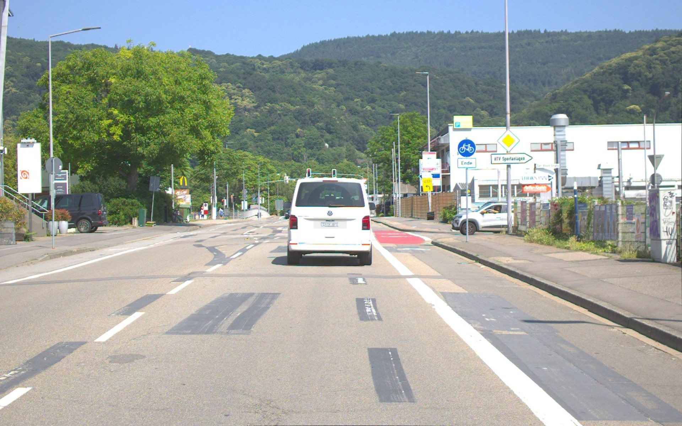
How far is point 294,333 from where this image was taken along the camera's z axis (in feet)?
45.6

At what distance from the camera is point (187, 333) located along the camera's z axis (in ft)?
46.1

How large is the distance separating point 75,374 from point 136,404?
1.70 meters

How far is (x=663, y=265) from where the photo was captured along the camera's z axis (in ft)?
74.8

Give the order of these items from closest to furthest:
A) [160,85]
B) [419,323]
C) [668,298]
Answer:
[419,323]
[668,298]
[160,85]

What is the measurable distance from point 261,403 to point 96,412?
123 centimetres

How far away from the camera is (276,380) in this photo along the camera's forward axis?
1030cm

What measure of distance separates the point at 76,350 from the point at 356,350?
2.83 metres

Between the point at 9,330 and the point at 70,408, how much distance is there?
5.75 m

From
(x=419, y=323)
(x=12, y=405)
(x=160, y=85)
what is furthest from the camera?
(x=160, y=85)

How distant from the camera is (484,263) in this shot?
94.3 ft

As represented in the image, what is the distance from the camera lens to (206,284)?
68.4 ft

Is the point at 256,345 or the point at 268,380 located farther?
the point at 256,345

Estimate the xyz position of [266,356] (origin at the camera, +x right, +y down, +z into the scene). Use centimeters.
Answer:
(-71, 144, 1188)

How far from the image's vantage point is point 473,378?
1052 cm

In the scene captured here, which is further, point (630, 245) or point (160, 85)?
point (160, 85)

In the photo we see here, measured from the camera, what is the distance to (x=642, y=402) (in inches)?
369

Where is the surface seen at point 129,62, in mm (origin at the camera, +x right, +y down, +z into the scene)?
(-13060, -9061, 75987)

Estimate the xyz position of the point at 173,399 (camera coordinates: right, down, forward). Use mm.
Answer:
(-1271, 1456, 9349)

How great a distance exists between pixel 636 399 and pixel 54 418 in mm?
4451

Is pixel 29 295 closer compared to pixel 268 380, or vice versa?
pixel 268 380

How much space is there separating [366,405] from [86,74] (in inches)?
2824

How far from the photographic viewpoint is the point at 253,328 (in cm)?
1420
